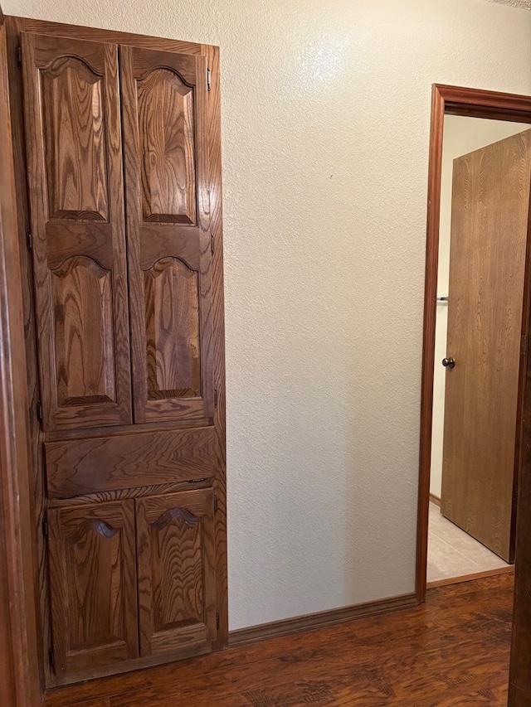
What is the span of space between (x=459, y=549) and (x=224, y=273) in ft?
6.82

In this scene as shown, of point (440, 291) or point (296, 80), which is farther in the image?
point (440, 291)

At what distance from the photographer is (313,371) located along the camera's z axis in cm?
202

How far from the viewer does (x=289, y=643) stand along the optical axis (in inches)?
79.1

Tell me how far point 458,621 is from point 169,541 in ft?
4.32

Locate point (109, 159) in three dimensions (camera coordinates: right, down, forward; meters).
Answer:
(-0.52, -0.65, 1.65)

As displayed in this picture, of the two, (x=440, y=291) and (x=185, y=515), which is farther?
(x=440, y=291)

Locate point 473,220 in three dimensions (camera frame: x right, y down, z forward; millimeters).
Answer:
(1181, -759, 2807)

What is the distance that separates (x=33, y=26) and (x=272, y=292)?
1159mm

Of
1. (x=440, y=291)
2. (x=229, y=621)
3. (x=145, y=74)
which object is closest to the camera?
(x=145, y=74)

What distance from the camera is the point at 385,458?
7.09 feet

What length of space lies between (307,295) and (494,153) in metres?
1.52

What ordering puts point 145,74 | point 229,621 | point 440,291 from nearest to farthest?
point 145,74 → point 229,621 → point 440,291

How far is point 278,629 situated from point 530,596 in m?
1.66

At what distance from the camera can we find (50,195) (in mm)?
1617

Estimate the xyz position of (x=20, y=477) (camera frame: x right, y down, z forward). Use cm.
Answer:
(-71, 36, 144)

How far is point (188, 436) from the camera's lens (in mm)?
1840

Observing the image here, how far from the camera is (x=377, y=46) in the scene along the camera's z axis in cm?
194

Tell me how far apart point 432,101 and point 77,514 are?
2117 mm

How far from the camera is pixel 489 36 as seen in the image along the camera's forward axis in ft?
6.84

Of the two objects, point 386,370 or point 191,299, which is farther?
point 386,370

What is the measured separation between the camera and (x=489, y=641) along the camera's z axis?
6.57 ft

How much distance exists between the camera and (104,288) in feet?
5.60
